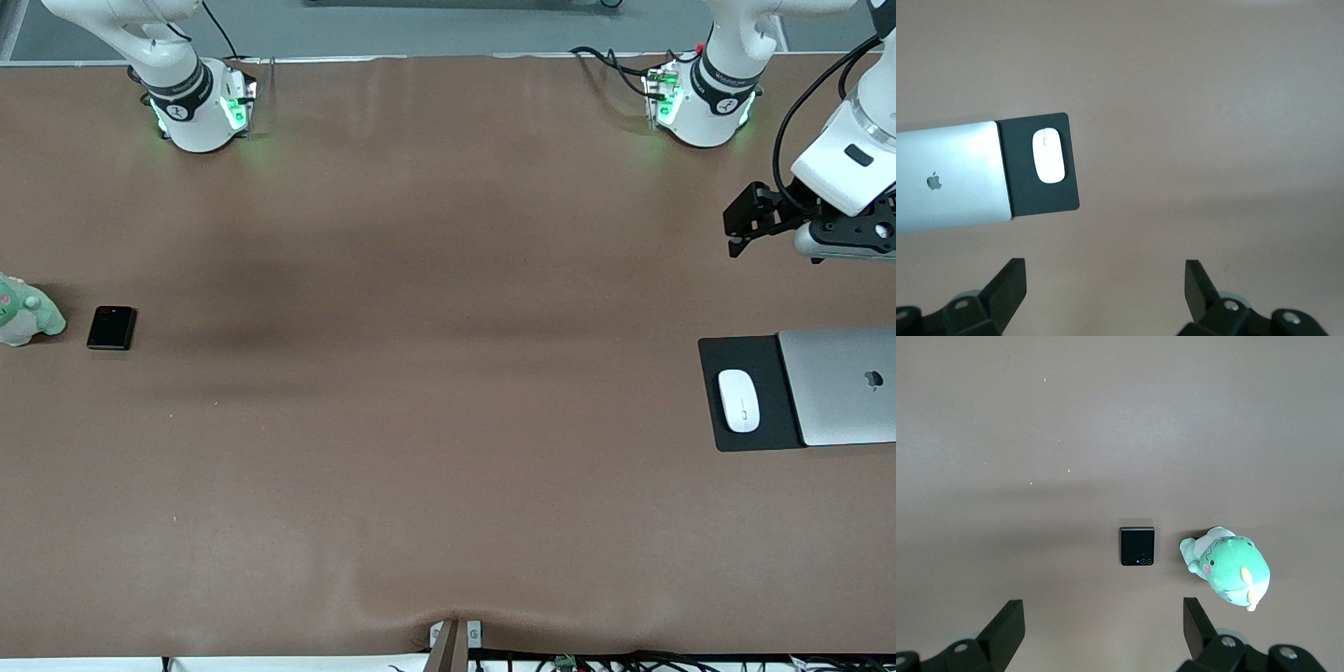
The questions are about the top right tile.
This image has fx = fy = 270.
Euclidean distance the closed silver laptop located at (948, 179) to the white mouse located at (1048, 155)	22 centimeters
the white mouse located at (1048, 155) span	11 centimeters
true width of the white mouse located at (1048, 155)	6 centimeters
